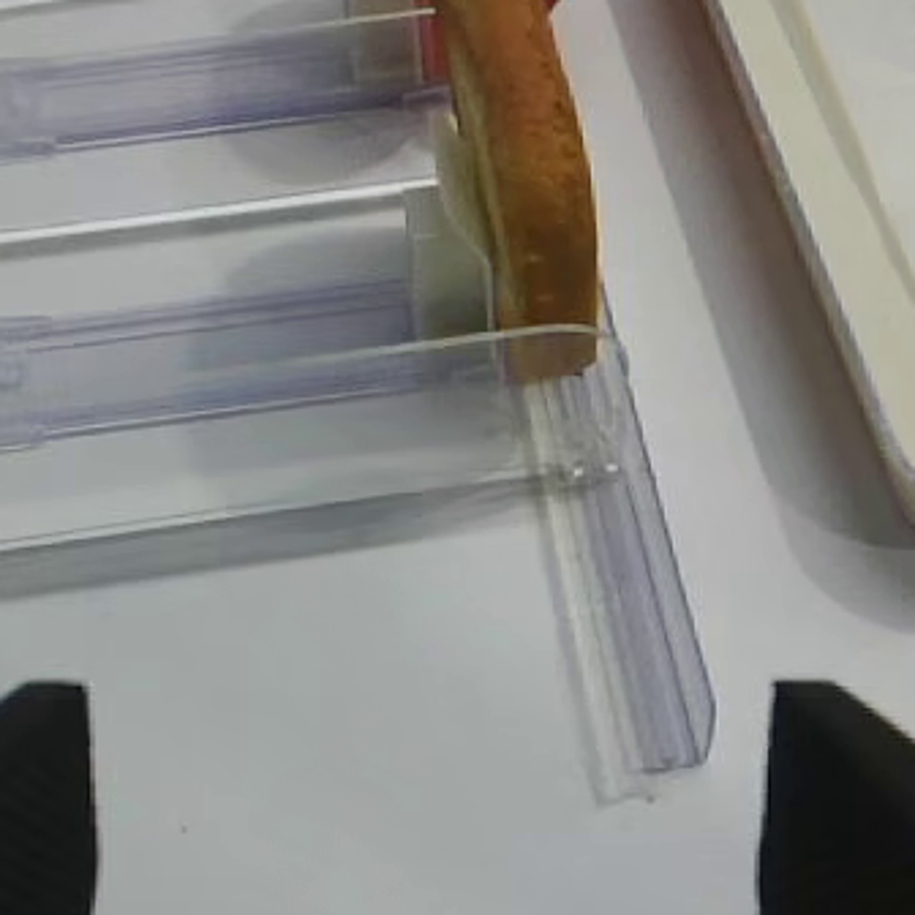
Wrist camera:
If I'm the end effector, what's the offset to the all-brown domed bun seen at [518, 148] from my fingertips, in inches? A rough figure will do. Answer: 1 inch to the right, 1 inch up, 7 inches forward
